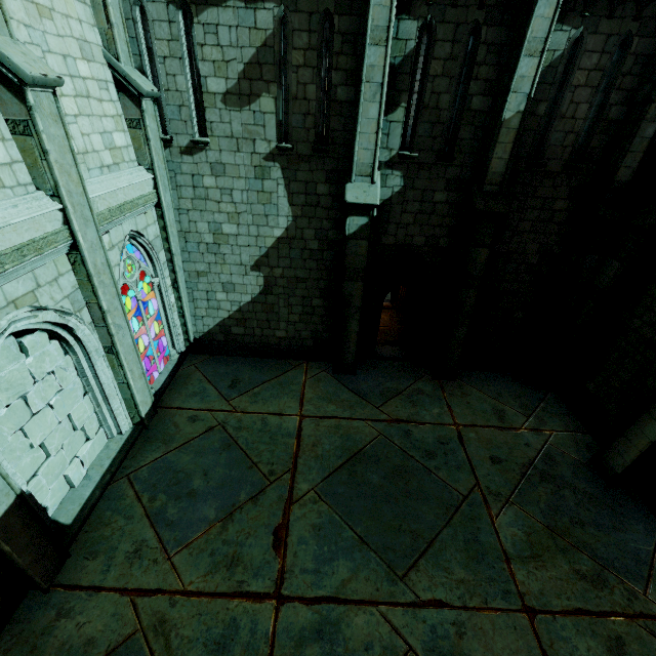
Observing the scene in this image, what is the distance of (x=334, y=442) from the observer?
830cm

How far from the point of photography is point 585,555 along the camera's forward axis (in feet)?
21.1

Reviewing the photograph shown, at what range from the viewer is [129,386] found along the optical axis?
750 centimetres

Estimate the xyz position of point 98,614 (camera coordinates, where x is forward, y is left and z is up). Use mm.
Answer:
(5262, 3675, -4596)

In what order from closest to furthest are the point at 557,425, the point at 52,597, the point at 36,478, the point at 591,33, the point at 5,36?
the point at 5,36 < the point at 52,597 < the point at 36,478 < the point at 591,33 < the point at 557,425

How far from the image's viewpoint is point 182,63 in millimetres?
7344

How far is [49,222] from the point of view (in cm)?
521

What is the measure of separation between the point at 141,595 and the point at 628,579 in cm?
875

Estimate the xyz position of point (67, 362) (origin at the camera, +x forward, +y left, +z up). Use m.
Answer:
(6.42, 5.11, -0.67)

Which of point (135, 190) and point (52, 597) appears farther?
point (135, 190)

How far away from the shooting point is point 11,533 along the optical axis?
4.74m

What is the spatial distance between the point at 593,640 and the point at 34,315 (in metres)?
10.5

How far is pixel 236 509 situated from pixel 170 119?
29.8ft

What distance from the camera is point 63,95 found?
5.78m

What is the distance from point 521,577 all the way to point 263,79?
37.8ft

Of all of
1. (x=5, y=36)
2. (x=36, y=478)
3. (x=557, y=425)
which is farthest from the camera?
(x=557, y=425)

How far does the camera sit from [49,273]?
5523 millimetres

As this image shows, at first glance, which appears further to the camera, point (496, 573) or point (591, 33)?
point (591, 33)

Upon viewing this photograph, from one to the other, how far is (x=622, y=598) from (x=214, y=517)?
7.65 metres

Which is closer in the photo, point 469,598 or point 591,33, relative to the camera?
point 469,598

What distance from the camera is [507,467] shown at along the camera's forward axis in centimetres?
797

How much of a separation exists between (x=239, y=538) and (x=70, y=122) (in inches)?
328

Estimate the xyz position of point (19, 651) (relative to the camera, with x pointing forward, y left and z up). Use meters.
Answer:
(4.86, 4.56, -4.79)
